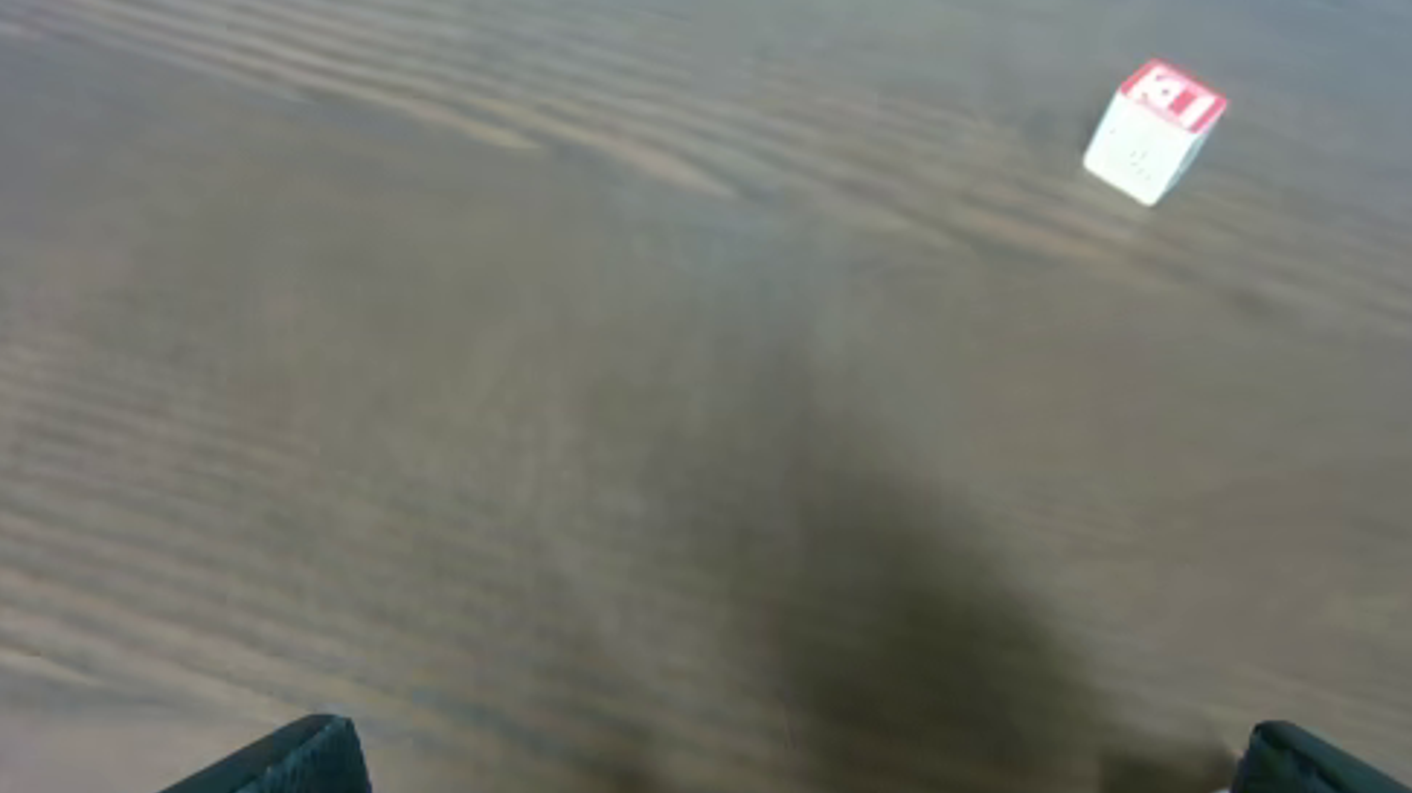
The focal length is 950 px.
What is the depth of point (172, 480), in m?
0.214
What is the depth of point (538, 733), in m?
0.195
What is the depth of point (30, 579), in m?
0.197
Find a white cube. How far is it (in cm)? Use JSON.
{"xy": [1163, 111], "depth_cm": 30.4}
